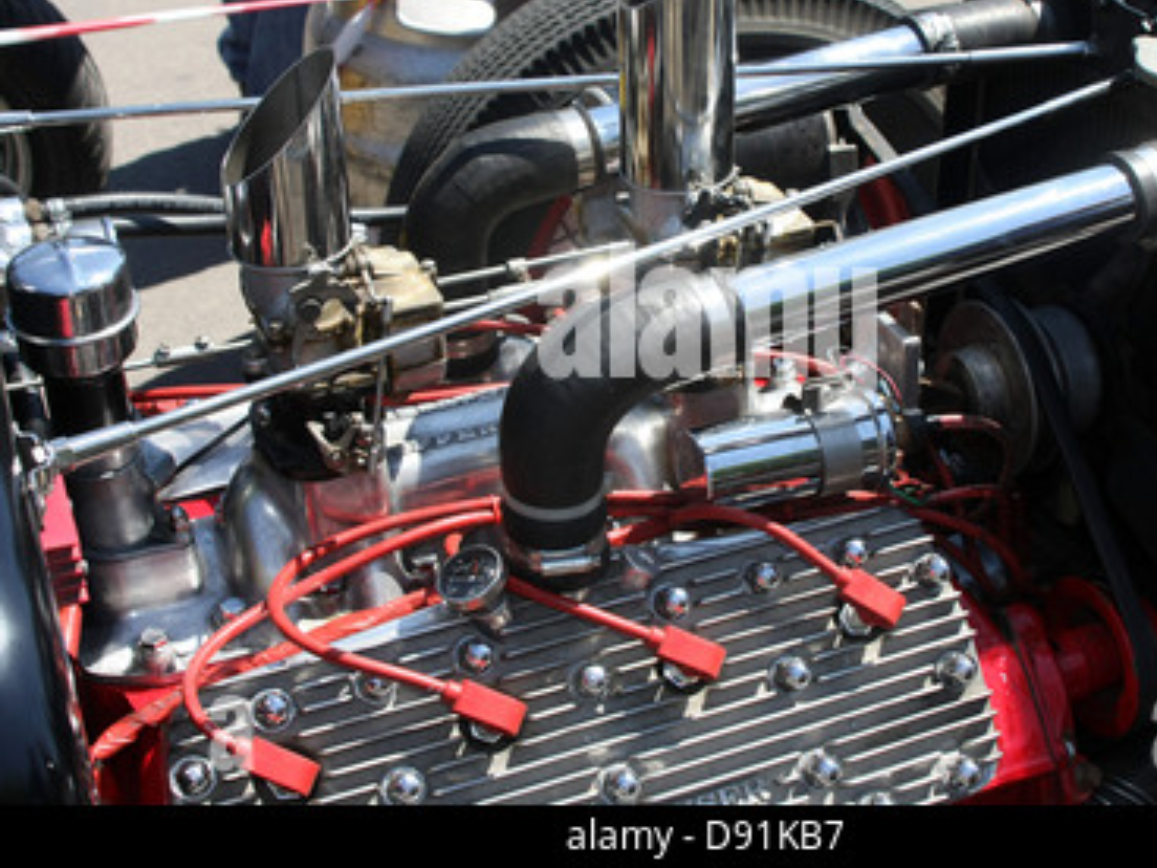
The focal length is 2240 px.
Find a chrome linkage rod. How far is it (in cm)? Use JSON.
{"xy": [523, 294], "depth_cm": 144.5}
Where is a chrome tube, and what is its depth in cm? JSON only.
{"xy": [935, 250], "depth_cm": 146.0}
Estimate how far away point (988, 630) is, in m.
1.606
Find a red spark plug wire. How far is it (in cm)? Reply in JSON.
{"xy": [246, 621], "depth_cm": 144.9}
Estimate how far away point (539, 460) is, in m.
1.416
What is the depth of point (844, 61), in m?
1.703
